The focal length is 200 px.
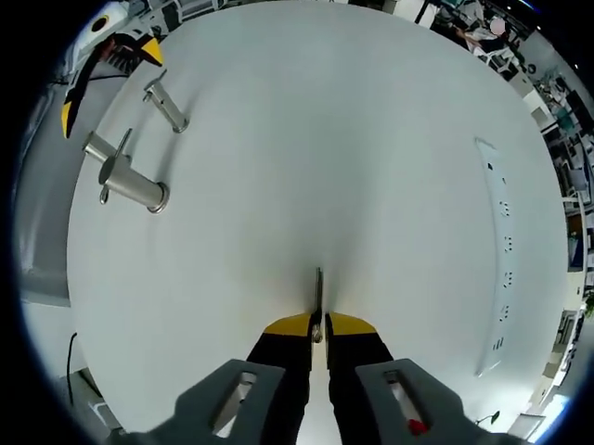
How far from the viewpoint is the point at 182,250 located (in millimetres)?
120

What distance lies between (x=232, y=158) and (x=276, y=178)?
3.9 centimetres

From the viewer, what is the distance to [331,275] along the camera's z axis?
12.4 cm

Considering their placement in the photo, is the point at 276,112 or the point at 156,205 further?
the point at 276,112

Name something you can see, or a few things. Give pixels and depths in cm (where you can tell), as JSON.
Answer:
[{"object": "white strip", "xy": [497, 199]}, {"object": "thin cotter pin", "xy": [318, 298], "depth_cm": 12.1}]

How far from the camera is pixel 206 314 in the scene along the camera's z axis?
114 millimetres

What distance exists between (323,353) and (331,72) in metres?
0.252

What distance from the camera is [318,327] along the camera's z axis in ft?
0.383

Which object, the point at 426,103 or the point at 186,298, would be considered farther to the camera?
the point at 426,103

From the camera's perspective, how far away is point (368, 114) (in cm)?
14.9

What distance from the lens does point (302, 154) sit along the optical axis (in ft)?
0.451

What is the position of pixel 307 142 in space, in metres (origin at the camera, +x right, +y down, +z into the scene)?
(-0.001, -0.064, 0.139)

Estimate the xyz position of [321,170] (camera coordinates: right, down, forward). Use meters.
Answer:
(0.009, -0.041, 0.136)

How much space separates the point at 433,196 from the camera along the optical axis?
0.139m

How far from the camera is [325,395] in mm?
108

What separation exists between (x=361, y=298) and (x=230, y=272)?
0.291ft

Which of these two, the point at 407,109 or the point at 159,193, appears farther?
the point at 407,109

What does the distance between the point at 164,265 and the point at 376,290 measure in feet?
0.510
